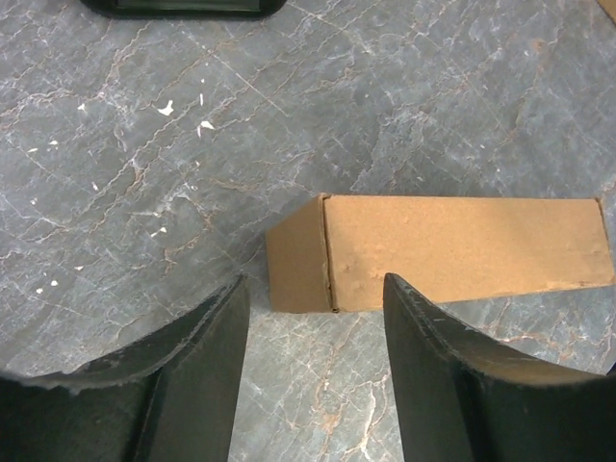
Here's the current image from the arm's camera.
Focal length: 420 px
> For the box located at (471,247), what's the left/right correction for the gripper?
right: 3 inches
